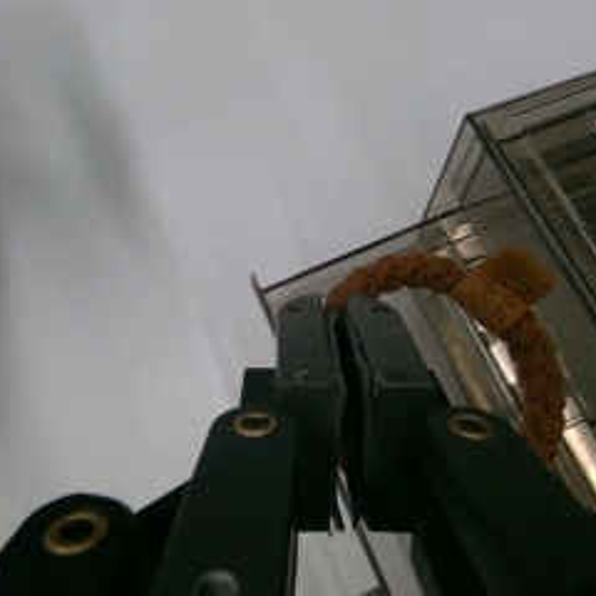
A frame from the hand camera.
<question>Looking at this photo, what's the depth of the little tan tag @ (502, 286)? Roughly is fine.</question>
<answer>9 centimeters</answer>
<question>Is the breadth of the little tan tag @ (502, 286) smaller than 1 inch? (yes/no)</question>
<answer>yes</answer>
